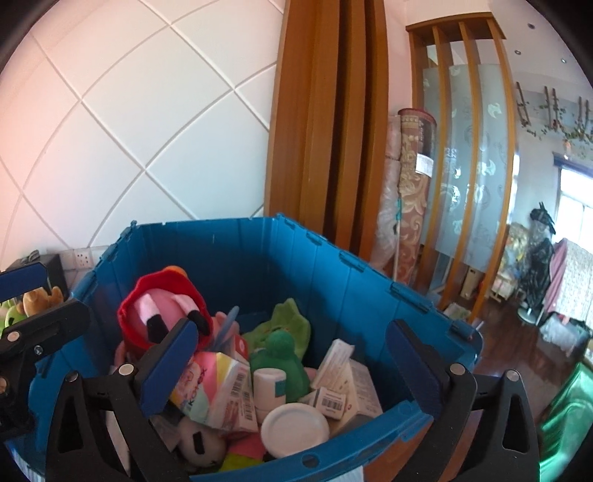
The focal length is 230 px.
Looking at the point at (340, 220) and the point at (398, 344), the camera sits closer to the point at (398, 344).
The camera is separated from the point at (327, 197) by thirty-two inches.
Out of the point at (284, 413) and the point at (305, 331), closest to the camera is the point at (284, 413).
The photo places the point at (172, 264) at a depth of twenty-one inches.
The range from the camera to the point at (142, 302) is seven inches.
